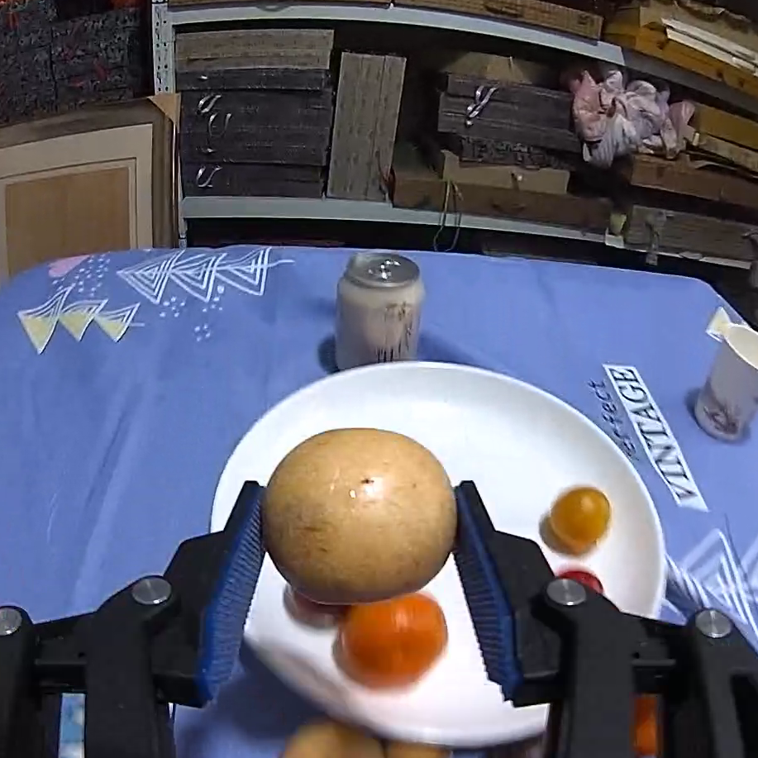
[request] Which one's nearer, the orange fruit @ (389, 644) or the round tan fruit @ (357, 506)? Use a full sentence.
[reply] In the comparison between the orange fruit @ (389, 644) and the round tan fruit @ (357, 506), the closer to the camera is the round tan fruit.
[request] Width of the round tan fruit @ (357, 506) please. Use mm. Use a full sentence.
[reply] The span of the round tan fruit @ (357, 506) from edge to edge is 43 mm.
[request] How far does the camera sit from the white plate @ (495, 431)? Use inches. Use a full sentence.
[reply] From the lens, the white plate @ (495, 431) is about 13.6 in away.
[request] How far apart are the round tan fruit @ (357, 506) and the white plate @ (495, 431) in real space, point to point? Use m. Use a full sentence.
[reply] As the crow flies, the round tan fruit @ (357, 506) to the white plate @ (495, 431) is 0.264 m.
